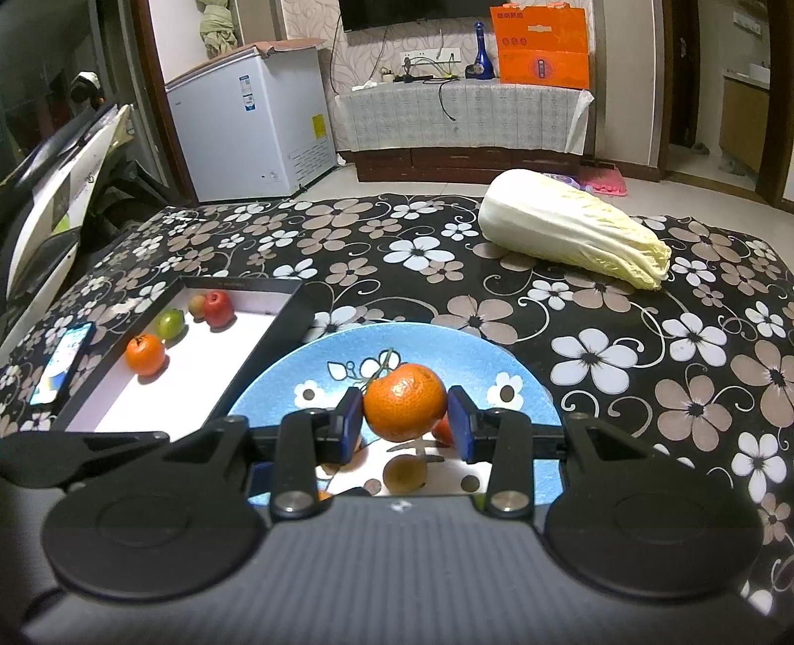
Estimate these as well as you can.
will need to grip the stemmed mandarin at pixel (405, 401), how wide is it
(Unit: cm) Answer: approx. 3.3 cm
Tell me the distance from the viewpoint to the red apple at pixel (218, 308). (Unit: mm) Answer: approx. 326 mm
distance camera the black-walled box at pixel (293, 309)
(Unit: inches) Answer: approx. 11.8 in
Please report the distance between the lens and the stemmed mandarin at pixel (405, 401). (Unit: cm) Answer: approx. 13.3 cm
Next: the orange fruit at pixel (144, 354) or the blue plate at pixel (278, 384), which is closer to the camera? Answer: the blue plate
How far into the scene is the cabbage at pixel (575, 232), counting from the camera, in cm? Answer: approx. 31.4 cm
